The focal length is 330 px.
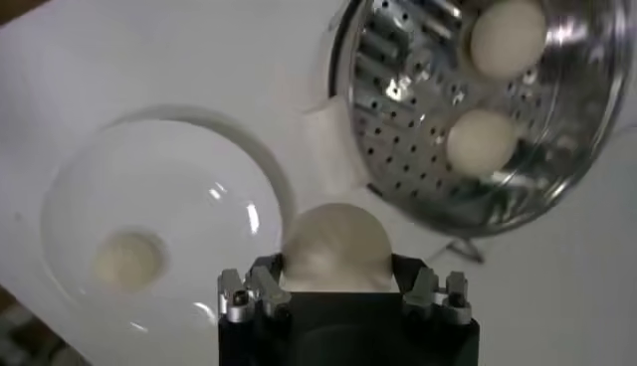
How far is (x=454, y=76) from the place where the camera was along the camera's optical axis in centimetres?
36.5

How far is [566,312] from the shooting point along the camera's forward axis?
67.5 centimetres

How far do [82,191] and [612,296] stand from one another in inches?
39.68

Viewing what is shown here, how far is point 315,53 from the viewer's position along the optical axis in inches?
18.22

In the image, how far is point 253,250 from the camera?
1.675 feet

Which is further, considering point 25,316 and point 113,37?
point 25,316

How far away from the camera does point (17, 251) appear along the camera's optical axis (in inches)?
17.32

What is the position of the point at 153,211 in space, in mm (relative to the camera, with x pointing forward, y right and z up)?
(465, -242, -39)

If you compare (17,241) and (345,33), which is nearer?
(345,33)

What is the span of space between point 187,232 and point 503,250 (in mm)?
551

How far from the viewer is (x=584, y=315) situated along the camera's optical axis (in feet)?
2.271

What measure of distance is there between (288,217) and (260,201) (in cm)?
5.6

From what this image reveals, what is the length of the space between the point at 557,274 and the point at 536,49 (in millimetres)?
513

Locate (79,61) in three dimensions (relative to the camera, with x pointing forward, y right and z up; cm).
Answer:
(40.1, -30.2, 15.3)

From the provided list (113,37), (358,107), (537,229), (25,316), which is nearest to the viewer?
(358,107)

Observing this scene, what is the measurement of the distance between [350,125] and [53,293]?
0.495 meters

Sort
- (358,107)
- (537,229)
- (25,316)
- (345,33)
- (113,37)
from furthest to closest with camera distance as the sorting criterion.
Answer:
(537,229), (25,316), (113,37), (358,107), (345,33)

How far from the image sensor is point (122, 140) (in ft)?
1.389

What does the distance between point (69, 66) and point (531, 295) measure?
0.859 m

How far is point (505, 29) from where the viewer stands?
1.072 feet

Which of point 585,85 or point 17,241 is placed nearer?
point 585,85

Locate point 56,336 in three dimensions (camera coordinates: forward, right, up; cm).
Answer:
(48.0, -39.5, -22.6)

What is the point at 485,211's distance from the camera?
37.6 centimetres
